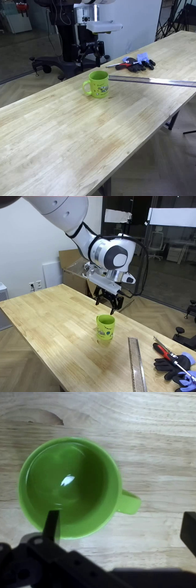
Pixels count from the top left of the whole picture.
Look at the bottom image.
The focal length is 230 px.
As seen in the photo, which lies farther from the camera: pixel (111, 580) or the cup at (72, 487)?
the cup at (72, 487)
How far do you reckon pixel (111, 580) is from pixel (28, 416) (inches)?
8.7 inches
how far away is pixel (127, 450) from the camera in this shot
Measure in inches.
11.3 inches
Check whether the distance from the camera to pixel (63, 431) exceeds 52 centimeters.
no
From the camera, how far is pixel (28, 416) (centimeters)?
25.1 centimeters
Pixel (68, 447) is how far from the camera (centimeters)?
25.8 centimeters
